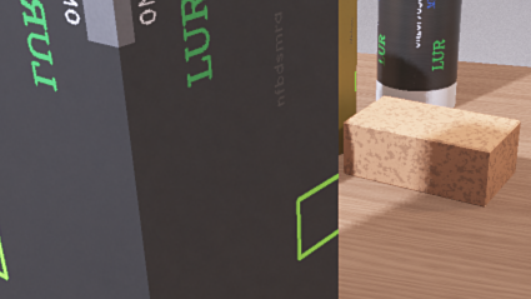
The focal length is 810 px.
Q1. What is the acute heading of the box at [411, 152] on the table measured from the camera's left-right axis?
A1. 34 deg

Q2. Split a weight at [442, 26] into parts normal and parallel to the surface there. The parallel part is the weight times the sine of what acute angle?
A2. 90 deg

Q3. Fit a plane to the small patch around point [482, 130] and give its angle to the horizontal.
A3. 0 deg

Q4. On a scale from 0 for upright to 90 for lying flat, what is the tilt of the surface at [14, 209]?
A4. 0 deg

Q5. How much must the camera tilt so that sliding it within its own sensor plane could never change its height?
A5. 67 deg

